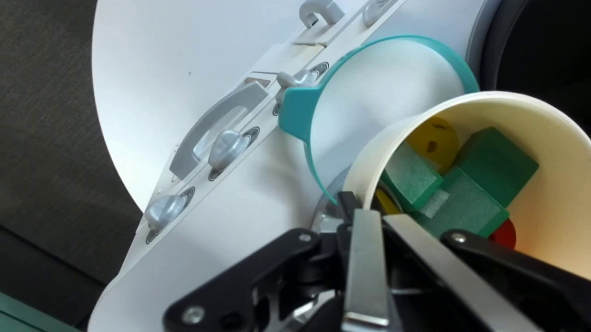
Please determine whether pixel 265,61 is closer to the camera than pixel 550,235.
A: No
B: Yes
A
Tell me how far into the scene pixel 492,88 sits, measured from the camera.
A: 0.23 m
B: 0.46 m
A
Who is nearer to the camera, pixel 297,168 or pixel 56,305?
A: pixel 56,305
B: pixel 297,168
B
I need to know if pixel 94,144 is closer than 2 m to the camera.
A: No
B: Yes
B
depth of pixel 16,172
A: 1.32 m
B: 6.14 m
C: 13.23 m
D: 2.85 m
A
